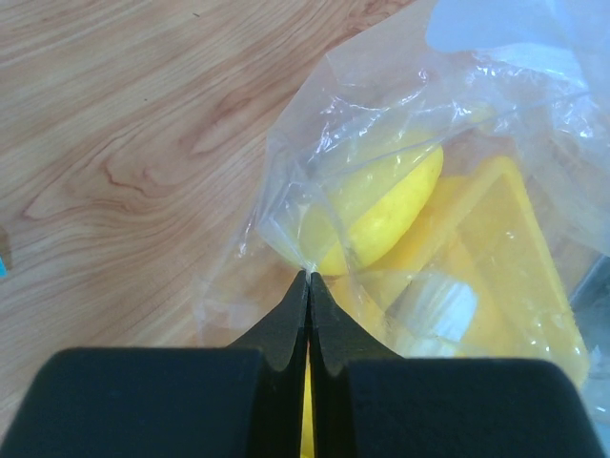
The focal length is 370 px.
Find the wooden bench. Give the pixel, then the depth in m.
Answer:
(124, 124), 0.187 m

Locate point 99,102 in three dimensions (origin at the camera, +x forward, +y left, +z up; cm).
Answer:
(18.0, 10.4, 6.3)

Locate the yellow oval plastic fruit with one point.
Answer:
[381,205]

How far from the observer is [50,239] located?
17.7 cm

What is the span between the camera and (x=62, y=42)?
170mm

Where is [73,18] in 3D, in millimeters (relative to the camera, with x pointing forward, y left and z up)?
(171, 111, 99)

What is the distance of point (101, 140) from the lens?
183 mm

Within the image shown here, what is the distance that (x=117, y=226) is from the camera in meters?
0.191

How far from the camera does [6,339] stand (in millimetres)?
173

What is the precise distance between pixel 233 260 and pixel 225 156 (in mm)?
61

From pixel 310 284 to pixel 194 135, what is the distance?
0.400 ft

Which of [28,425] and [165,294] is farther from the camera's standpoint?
[165,294]

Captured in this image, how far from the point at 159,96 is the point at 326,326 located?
16.2 centimetres

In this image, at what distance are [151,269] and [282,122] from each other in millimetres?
115

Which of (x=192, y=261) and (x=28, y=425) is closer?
(x=28, y=425)

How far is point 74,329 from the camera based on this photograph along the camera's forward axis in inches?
7.35

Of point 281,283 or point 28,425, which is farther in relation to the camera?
point 281,283

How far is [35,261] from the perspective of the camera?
6.90 inches

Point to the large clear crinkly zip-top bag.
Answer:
(400, 105)

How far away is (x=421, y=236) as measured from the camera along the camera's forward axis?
0.719ft
